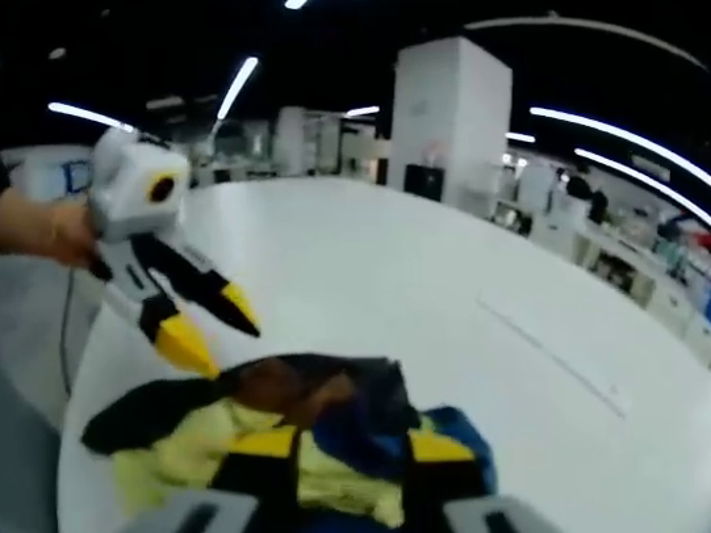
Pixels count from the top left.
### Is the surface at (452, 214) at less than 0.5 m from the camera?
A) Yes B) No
B

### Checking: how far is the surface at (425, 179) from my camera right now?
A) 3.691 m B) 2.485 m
B

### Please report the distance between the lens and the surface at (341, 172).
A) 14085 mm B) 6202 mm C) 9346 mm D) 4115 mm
B

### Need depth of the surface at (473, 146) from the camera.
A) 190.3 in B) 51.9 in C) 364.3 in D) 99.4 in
D

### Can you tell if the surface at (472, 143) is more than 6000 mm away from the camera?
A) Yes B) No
B

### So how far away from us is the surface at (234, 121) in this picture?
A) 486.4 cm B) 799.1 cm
A

